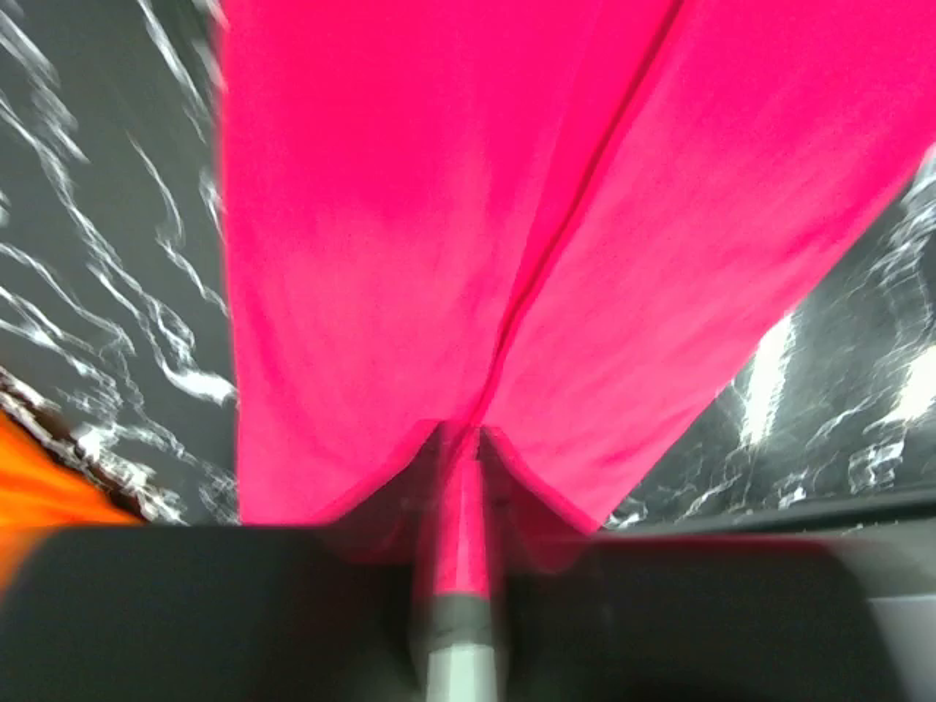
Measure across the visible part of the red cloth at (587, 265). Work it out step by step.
Physical size ≈ 24.6 cm
Edge pixels: (227, 265), (831, 265)
Size in pixels = 831 − 227 = 604 px
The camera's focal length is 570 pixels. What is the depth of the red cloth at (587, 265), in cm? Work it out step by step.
Depth = focal length × physical size / size in pixels = 570 × 24.6 / 604 = 23.2 cm
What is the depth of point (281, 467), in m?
0.317
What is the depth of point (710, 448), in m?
0.317
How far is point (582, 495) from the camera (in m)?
0.329
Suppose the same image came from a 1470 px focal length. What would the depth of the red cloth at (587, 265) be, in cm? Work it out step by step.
Depth = focal length × physical size / size in pixels = 1470 × 24.6 / 604 = 59.9 cm
